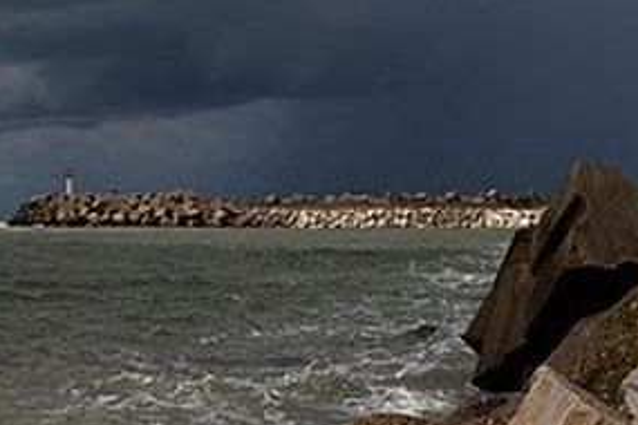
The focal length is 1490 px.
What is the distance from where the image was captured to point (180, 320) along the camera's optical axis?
27.9 m

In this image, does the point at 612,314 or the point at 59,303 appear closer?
the point at 612,314

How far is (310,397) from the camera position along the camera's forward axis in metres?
17.7

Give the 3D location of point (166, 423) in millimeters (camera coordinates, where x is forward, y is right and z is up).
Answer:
(15711, -1609, -2236)

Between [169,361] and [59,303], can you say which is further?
[59,303]

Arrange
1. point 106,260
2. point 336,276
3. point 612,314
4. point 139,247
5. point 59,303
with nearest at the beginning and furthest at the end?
point 612,314 < point 59,303 < point 336,276 < point 106,260 < point 139,247

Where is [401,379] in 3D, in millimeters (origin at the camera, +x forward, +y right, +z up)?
(19407, 1071, -2163)

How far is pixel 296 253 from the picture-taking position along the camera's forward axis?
2236 inches

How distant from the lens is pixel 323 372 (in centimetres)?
2005

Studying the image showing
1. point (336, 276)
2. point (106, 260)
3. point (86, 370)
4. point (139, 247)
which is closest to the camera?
point (86, 370)

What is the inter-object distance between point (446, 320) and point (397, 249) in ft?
111

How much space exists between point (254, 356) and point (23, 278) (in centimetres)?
2041

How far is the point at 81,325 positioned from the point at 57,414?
10.7m

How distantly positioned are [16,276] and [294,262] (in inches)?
427

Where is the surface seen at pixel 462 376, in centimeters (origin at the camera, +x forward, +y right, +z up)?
(1939, 185, -213)

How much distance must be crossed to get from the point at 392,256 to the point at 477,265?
23.6 feet

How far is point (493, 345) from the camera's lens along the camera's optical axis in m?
17.2

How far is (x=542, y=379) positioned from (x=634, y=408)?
3.02 ft

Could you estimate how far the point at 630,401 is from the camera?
993 cm

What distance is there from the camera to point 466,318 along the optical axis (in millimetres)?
27624

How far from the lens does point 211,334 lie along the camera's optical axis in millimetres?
25444

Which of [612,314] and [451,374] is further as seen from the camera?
[451,374]

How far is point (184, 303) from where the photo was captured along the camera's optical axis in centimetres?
3206
